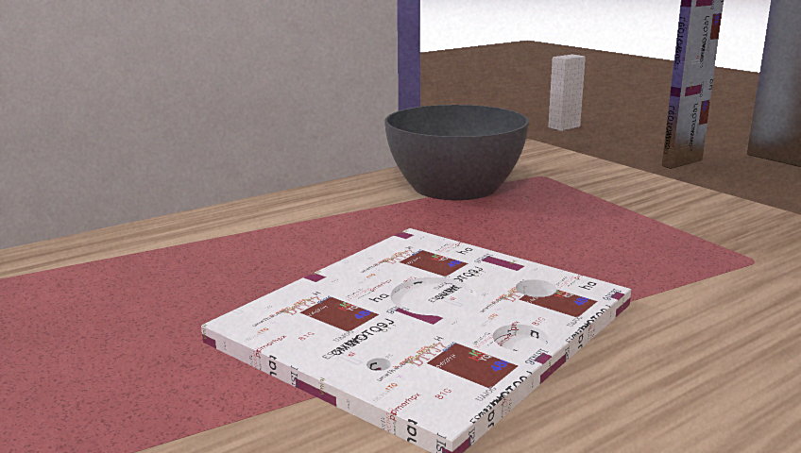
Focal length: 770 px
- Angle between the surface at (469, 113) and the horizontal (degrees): 85
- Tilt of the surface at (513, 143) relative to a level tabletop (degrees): 81
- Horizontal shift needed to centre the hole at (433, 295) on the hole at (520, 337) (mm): 64
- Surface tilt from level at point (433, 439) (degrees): 90
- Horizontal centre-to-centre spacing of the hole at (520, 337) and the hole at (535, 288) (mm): 59
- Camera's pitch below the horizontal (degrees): 21
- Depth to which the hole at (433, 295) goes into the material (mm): 4
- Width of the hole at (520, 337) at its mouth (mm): 28
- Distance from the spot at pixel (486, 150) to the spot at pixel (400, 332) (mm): 229
